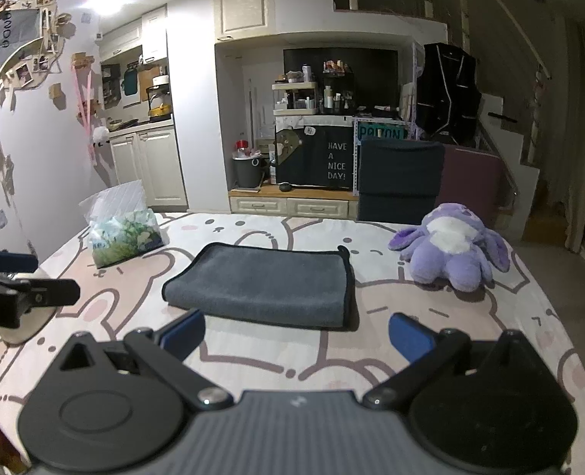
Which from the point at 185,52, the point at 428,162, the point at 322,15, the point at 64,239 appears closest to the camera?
the point at 64,239

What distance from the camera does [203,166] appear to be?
7.411ft

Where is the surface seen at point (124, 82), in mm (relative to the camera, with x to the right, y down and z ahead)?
(-1889, -1762, 2444)

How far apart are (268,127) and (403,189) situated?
65.24 inches

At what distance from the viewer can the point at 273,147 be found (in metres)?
2.389

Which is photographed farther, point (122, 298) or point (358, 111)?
point (358, 111)

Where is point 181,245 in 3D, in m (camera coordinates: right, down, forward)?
(-0.249, 0.017, 0.608)

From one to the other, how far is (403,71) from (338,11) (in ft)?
2.390

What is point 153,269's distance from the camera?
52.8 cm

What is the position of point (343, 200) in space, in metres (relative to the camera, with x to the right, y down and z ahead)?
(0.389, -0.281, 2.135)

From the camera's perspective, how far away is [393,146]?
1.106 meters

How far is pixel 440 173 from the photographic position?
112.6cm

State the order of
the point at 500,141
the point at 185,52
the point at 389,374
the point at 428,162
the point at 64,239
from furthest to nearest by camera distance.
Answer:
the point at 185,52 > the point at 500,141 > the point at 428,162 > the point at 64,239 > the point at 389,374

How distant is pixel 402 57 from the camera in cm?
182.7

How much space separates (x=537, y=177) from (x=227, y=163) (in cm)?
260.1

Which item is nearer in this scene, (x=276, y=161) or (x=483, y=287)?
(x=483, y=287)

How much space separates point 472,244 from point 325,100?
182.6 cm

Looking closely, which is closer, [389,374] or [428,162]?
[389,374]

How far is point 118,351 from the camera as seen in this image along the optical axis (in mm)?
75

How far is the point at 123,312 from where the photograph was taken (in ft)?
1.371

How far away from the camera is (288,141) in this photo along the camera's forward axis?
2.124 meters

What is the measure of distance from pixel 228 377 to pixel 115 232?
41.5 cm

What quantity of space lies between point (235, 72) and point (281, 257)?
2.196m
